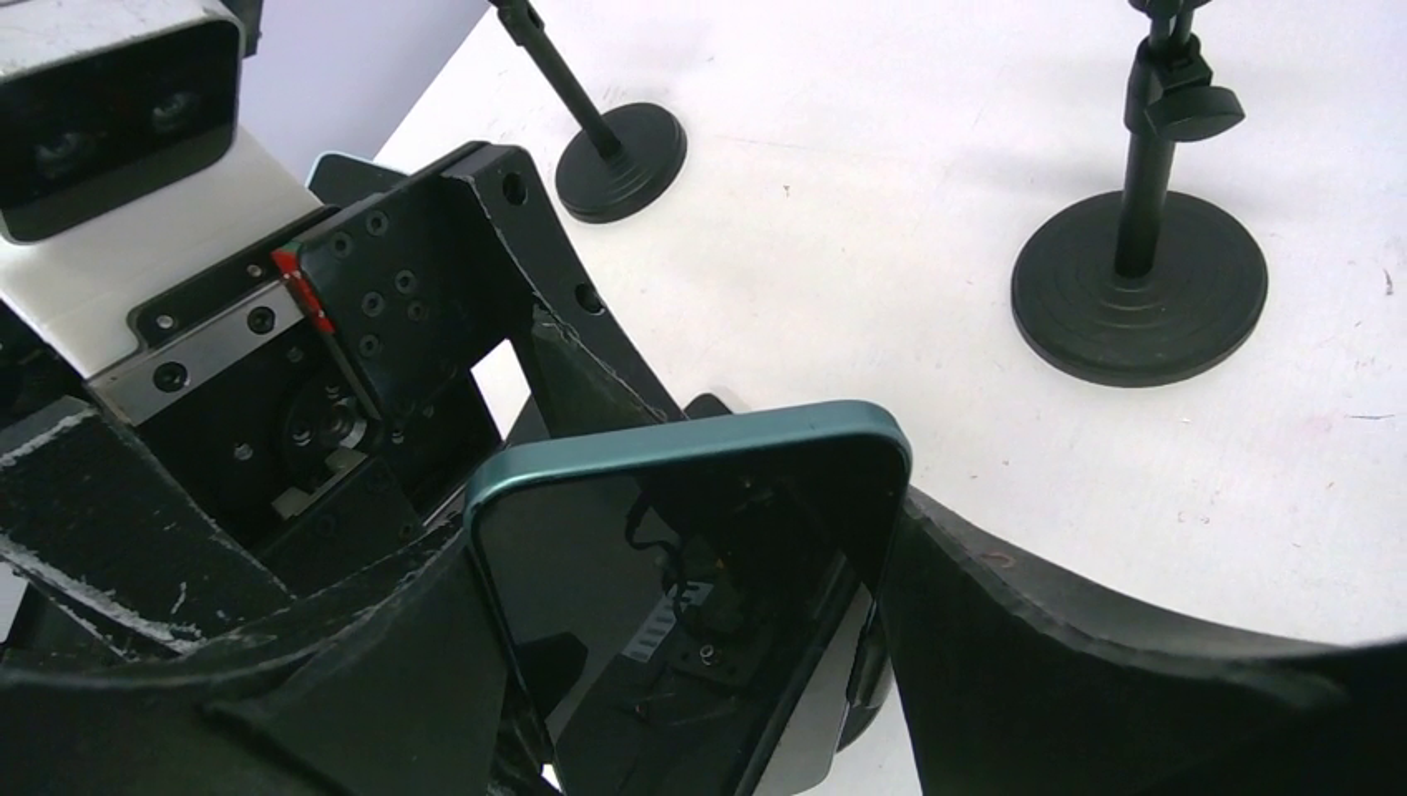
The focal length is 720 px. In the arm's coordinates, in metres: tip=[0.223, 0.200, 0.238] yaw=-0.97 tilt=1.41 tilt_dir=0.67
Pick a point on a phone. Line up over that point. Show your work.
Phone: at (681, 539)
Where the gripper would land: (896, 664)
Error right in the picture ≈ 0.009 m (measured parallel to the ground, though from here the point appears left of the landing spot)
Error up in the picture ≈ -0.020 m (measured parallel to the ground, though from here the point appears above the landing spot)
Picture right, in the arm's axes = (cos(yaw), sin(yaw)) = (cos(-0.97), sin(-0.97)) = (0.565, -0.825)
Picture up, in the arm's axes = (-sin(yaw), cos(yaw)) = (0.825, 0.565)
Move = error right · picture right + error up · picture up = 0.009 · (0.565, -0.825) + (-0.020) · (0.825, 0.565) = (-0.011, -0.019) m
New position = tip + move = (0.223, 0.200) + (-0.011, -0.019) = (0.212, 0.181) m
Distance to move = √((-0.011)² + (-0.019)²) = 0.022 m
Lined up before moving (within 0.02 m)? 0.022 ≥ 0.02, so no
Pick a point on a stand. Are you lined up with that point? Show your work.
Stand: at (1140, 277)
Where the gripper would land: (896, 664)
Error right in the picture ≈ 0.146 m
Error up in the picture ≈ 0.173 m
Picture right, in the arm's axes = (cos(yaw), sin(yaw)) = (cos(-0.97), sin(-0.97)) = (0.565, -0.825)
Picture up, in the arm's axes = (-sin(yaw), cos(yaw)) = (0.825, 0.565)
Move = error right · picture right + error up · picture up = 0.146 · (0.565, -0.825) + 0.173 · (0.825, 0.565) = (0.225, -0.023) m
New position = tip + move = (0.223, 0.200) + (0.225, -0.023) = (0.448, 0.177) m
Distance to move = √(0.225² + (-0.023)²) = 0.226 m
Lined up (within 0.02 m)? 0.226 ≥ 0.02, so no
